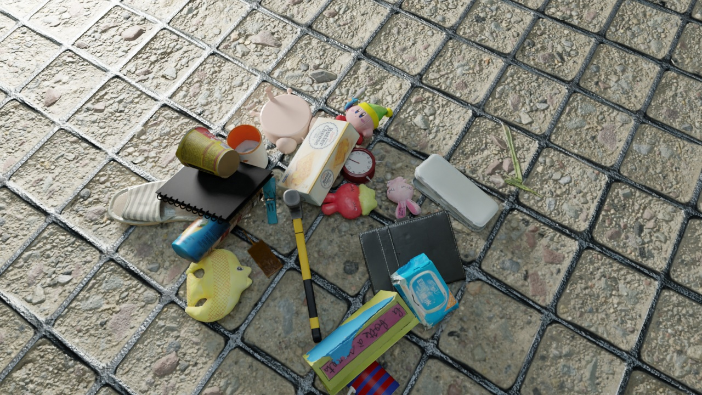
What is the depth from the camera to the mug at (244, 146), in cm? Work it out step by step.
Edges: (235, 127), (266, 167)
Actual span across the line of sight ≈ 12.3 cm
Apparent span = √((266 − 235)² + (167 − 127)²) = 51 px
Focal length ≈ 500 px
Distance = focal length × actual span / apparent span = 500 × 12.3 / 51 = 120.6 cm
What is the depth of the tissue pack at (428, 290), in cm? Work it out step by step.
Edges: (404, 265), (443, 318)
Actual span across the line of sight ≈ 14.0 cm
Apparent span = √((443 − 404)² + (318 − 265)²) = 66 px
Distance = focal length × actual span / apparent span = 500 × 14.0 / 66 = 106.1 cm
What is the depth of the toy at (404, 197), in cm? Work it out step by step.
Edges: (401, 176), (415, 215)
Actual span across the line of sight ≈ 9.7 cm
Apparent span = √((415 − 401)² + (215 − 176)²) = 41 px
Distance = focal length × actual span / apparent span = 500 × 9.7 / 41 = 118.3 cm
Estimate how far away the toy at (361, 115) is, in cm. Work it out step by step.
Edges: (390, 108), (356, 144)
Actual span across the line of sight ≈ 12.5 cm
Apparent span = √((390 − 356)² + (144 − 108)²) = 50 px
Distance = focal length × actual span / apparent span = 500 × 12.5 / 50 = 125.0 cm
